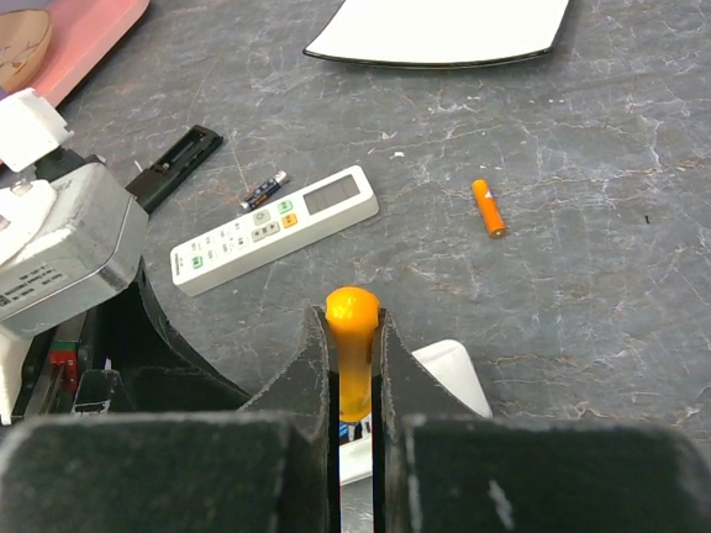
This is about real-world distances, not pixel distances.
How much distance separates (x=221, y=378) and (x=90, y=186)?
0.448 ft

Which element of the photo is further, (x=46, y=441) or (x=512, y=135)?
(x=512, y=135)

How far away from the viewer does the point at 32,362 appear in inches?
6.01

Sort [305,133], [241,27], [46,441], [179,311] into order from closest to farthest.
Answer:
[46,441] < [179,311] < [305,133] < [241,27]

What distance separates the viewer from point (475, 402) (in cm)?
23.2

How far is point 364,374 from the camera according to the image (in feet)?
0.468

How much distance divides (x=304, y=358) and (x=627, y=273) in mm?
223

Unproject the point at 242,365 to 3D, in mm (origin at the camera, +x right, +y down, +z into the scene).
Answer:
(-70, 61, 299)

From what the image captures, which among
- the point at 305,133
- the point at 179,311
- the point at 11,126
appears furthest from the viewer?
the point at 305,133

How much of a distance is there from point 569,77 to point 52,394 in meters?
0.374

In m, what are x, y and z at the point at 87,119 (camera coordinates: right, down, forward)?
(-0.288, -0.158, 0.518)

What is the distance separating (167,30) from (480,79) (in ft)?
1.340

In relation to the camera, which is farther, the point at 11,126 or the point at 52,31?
the point at 52,31

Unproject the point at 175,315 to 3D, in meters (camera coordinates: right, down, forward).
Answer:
(-0.124, 0.034, 0.336)

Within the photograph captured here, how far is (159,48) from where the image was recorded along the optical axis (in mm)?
562

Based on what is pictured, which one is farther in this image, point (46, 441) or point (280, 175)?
point (280, 175)

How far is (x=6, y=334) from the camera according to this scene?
13.3cm

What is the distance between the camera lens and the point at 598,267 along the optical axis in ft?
0.883

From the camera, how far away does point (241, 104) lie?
0.453 meters

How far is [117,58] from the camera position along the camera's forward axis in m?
0.576

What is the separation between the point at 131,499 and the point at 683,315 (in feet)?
0.917

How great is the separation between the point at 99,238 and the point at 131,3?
1.952 feet

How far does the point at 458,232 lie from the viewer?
0.308 meters
